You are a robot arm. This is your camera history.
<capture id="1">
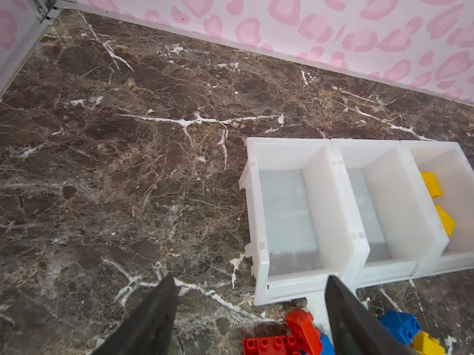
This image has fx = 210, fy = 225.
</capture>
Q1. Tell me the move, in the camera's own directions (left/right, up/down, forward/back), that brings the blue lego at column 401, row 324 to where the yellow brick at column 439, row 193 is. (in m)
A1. 0.133 m to the right; 0.141 m up; 0.096 m forward

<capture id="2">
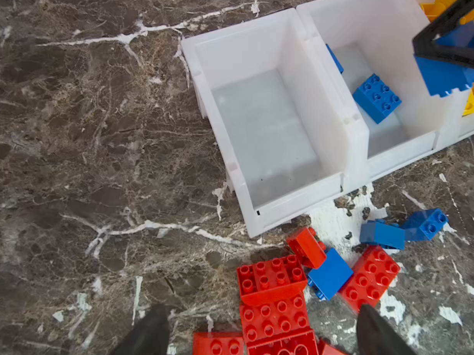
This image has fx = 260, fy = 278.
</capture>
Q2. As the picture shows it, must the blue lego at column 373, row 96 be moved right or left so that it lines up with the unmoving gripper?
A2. Left

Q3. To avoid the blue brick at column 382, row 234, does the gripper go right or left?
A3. Left

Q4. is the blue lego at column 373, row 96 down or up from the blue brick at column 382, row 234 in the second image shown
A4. Up

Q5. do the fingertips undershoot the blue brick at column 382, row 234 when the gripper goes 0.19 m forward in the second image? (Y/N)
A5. N

